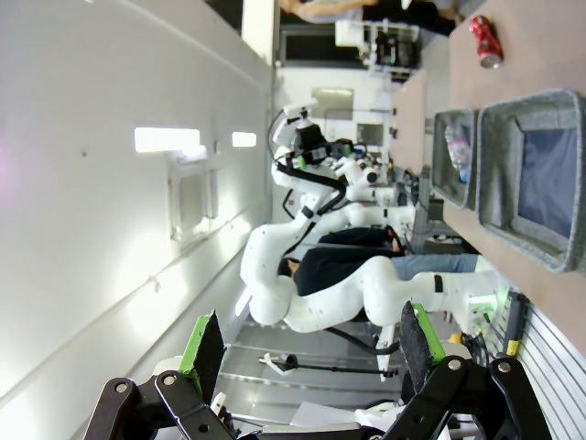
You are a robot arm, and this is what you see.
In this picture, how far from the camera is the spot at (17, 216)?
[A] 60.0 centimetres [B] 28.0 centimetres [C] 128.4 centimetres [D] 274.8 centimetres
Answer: [C] 128.4 centimetres
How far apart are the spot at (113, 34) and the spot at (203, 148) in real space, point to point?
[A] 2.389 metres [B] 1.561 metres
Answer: [B] 1.561 metres
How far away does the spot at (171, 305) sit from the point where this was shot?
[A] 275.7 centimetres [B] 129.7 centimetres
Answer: [A] 275.7 centimetres
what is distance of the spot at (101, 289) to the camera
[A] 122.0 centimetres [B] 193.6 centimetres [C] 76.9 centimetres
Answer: [B] 193.6 centimetres
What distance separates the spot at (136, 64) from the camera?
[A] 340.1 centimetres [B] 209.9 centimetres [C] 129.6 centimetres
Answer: [B] 209.9 centimetres
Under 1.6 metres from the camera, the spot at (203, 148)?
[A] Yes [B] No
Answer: [B] No
